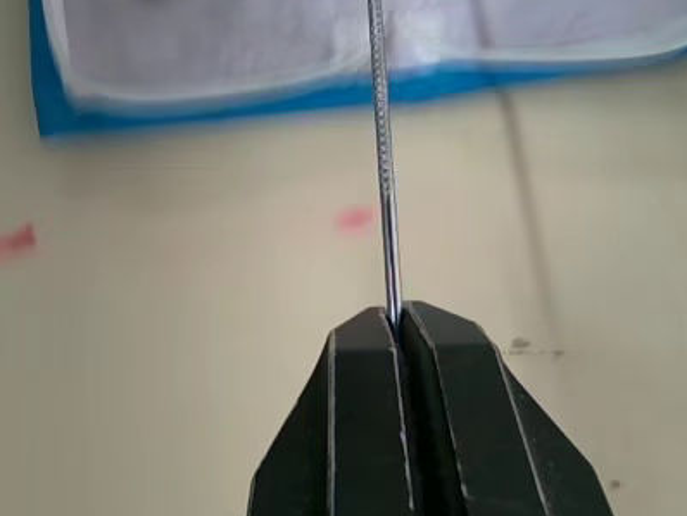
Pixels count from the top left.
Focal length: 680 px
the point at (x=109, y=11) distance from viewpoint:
0.186 meters
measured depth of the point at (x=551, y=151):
0.185 meters
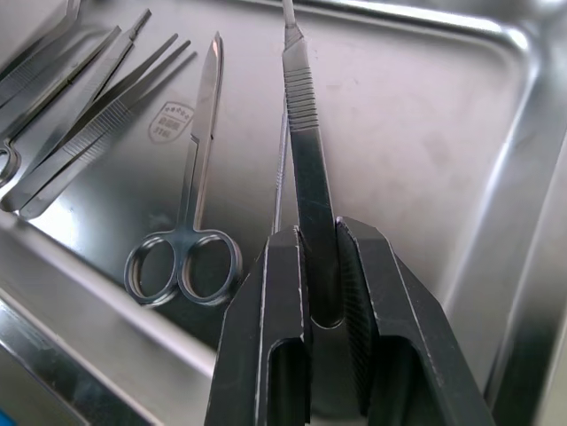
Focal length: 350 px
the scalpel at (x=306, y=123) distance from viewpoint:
0.108 meters
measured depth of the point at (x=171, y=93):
0.170 meters
